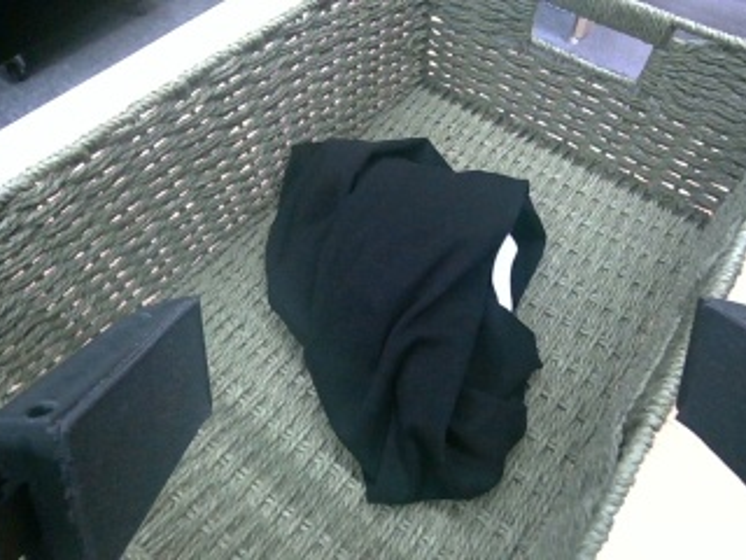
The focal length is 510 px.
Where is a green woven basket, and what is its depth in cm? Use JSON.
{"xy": [709, 106], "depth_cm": 30.3}
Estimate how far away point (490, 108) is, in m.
0.405
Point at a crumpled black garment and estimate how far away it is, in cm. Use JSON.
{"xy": [418, 316], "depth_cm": 24.3}
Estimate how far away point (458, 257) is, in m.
0.255
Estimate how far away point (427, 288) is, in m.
0.249
